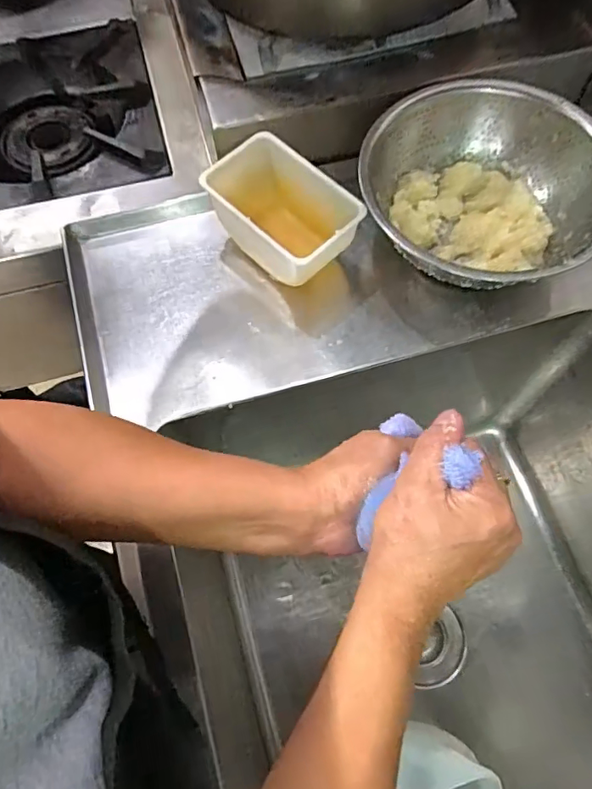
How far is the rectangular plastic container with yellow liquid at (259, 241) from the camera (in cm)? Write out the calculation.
Edges: (224, 156), (335, 258)
True size ≈ 14.8 cm
Apparent size = sqrt((335 - 224)^2 + (258 - 156)^2) = 151 px
Focal length ≈ 520 px
Depth = focal length * true size / apparent size = 520 * 14.8 / 151 = 51.0 cm
